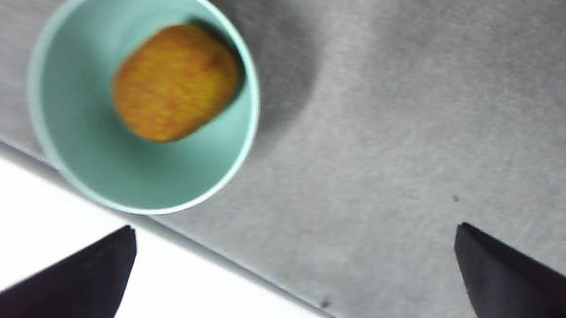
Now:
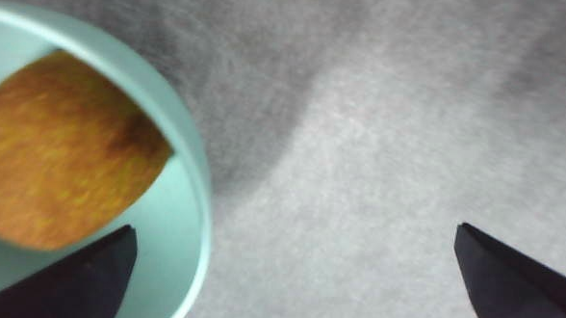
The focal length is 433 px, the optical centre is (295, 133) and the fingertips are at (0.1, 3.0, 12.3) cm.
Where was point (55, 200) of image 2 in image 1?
[173, 97]
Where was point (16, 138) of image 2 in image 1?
[158, 58]
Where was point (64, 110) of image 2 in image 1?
[184, 43]
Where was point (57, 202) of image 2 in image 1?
[173, 99]
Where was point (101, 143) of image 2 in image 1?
[201, 61]
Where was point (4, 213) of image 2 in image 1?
[143, 107]
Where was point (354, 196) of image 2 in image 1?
[357, 130]
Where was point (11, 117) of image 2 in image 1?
[156, 46]
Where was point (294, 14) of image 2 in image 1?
[312, 6]
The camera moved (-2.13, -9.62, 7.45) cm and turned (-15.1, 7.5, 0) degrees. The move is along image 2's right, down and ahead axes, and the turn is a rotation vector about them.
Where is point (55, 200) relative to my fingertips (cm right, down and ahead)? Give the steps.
Same point in image 1: (173, 97)
Lens distortion: small
Corrected for the turn = (173, 97) rotated by (15.1, -7.5, 0) degrees = (99, -28)
Shift in y = -28 - 200 = -228 px
Pixels from centre = -28 - 133 = -161 px
Depth = (focal length × move down - pixels from centre × move ahead) / shift = (433 × (-9.62) - (-161) × 7.45) / (-228) = (-4165.46 - (-1199.45)) / (-228) = -2966.01 / (-228) = 13.0 cm
Right of the camera = (x - centre x) × depth / focal length = (55 - 295) × 13.0 / 433 = -7.2 cm
Down from the camera = (y - centre y) × depth / focal length = (200 - 133) × 13.0 / 433 = 2.0 cm
From the fingertips = (right, down, depth) - fingertips = (-7.2, 2.0, 13.0) - (0.1, 3.0, 12.3) = (-7.3, -1.0, 0.7) cm
Would the fingertips close on that exact spot? no
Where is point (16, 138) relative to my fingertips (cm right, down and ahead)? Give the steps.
Same point in image 1: (158, 58)
Lens distortion: small
Corrected for the turn = (158, 58) rotated by (15.1, -7.5, 0) degrees = (76, -77)
Shift in y = -77 - 138 = -215 px
Pixels from centre = -77 - 133 = -210 px
Depth = (focal length × move down - pixels from centre × move ahead) / shift = (433 × (-9.62) - (-210) × 7.45) / (-215) = (-4165.46 - (-1564.5)) / (-215) = -2600.96 / (-215) = 12.1 cm
Right of the camera = (x - centre x) × depth / focal length = (16 - 295) × 12.1 / 433 = -7.8 cm
Down from the camera = (y - centre y) × depth / focal length = (138 - 133) × 12.1 / 433 = 0.1 cm
From the fingertips = (right, down, depth) - fingertips = (-7.8, 0.1, 12.1) - (0.1, 3.0, 12.3) = (-7.9, -2.9, -0.2) cm
Would the fingertips close on that exact spot? no
